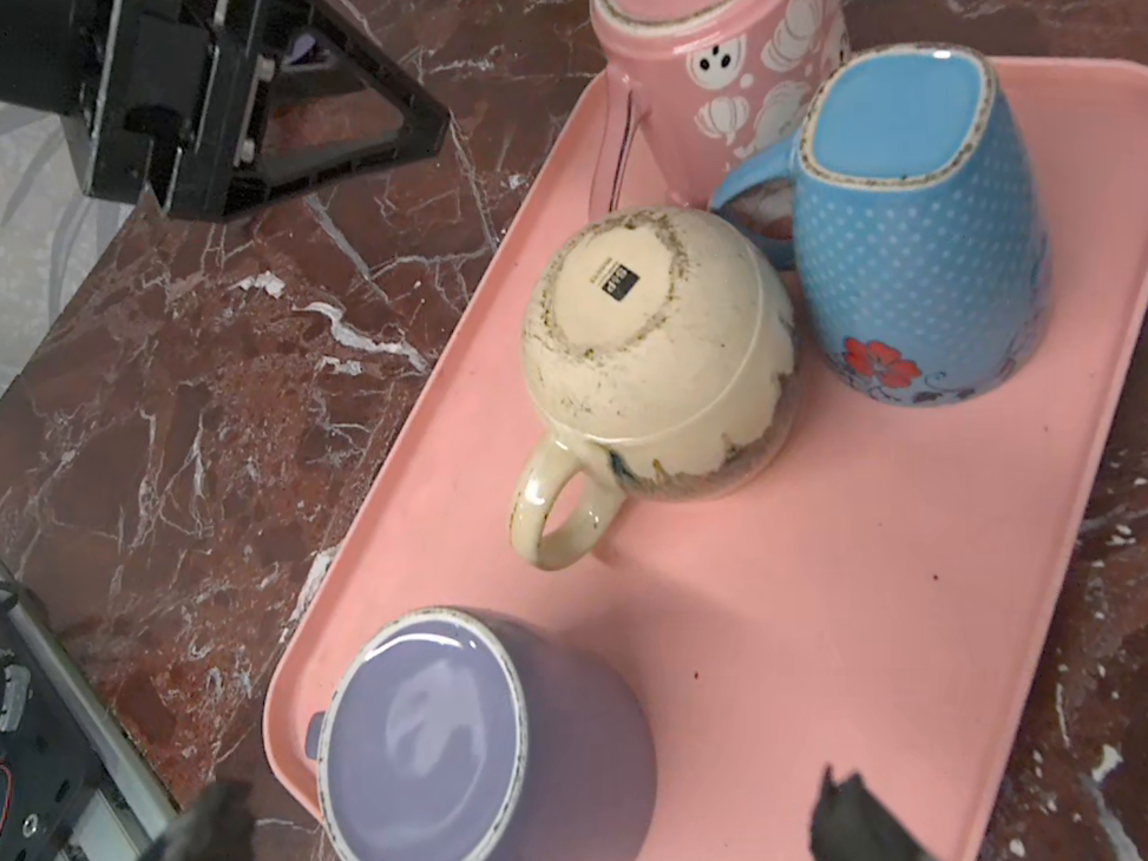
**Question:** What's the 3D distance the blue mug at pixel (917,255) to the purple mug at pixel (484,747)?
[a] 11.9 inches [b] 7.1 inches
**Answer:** [b]

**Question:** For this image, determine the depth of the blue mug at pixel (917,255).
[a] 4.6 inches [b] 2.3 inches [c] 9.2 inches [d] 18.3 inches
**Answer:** [c]

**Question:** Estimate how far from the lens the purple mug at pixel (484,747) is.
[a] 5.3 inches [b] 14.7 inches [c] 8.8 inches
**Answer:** [c]

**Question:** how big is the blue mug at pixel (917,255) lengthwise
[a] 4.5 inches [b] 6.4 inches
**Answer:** [a]

